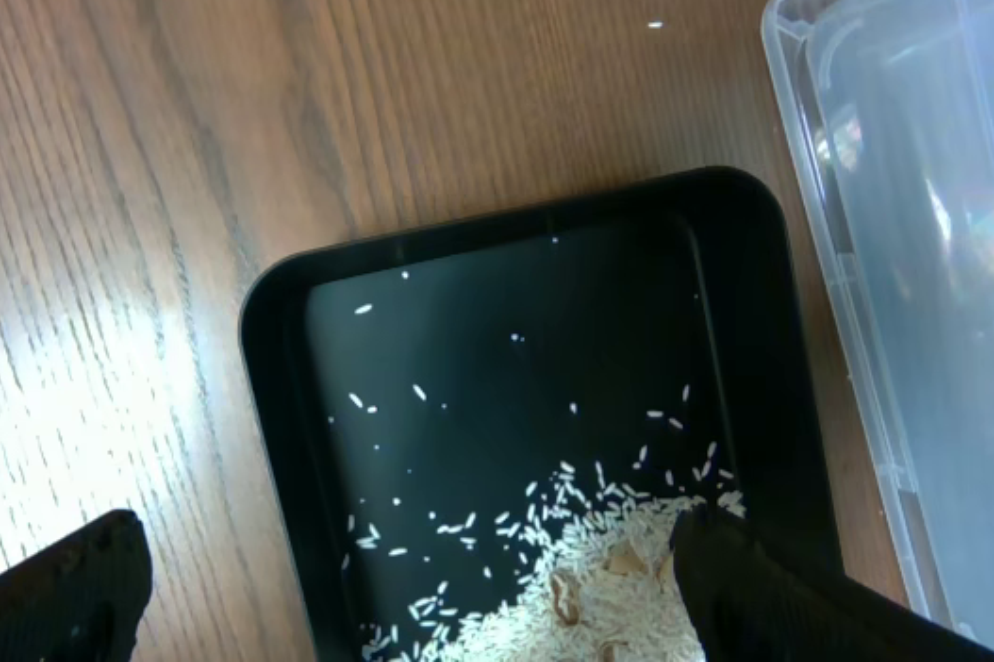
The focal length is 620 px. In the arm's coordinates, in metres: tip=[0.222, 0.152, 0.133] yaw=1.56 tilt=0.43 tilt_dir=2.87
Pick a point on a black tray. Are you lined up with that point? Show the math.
Black tray: pixel (636, 276)
Where the gripper would land: (362, 395)
Offset right in the picture ≈ 0.109 m
Offset up in the picture ≈ 0.047 m
Picture right, in the arm's axes = (cos(yaw), sin(yaw)) = (cos(1.56), sin(1.56)) = (0.011, 1.000)
Picture up, in the arm's axes = (-sin(yaw), cos(yaw)) = (-1.000, 0.011)
Move = offset right × picture right + offset up × picture up = 0.109 × (0.011, 1.000) + 0.047 × (-1.000, 0.011) = (-0.046, 0.110) m
Goal = tip + move = (0.222, 0.152) + (-0.046, 0.110) = (0.176, 0.262) m
Length of the move = √((-0.046)² + 0.110²) = 0.119 m
Lined up (within 0.02 m)? 0.119 ≥ 0.02, so no
